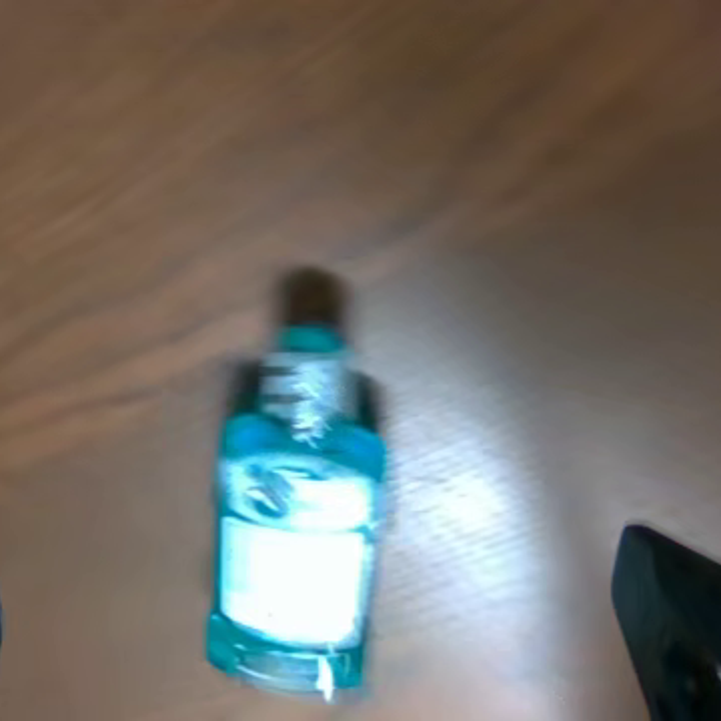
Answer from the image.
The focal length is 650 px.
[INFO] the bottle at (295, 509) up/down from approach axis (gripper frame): down: 89 mm
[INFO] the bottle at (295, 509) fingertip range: 162 mm
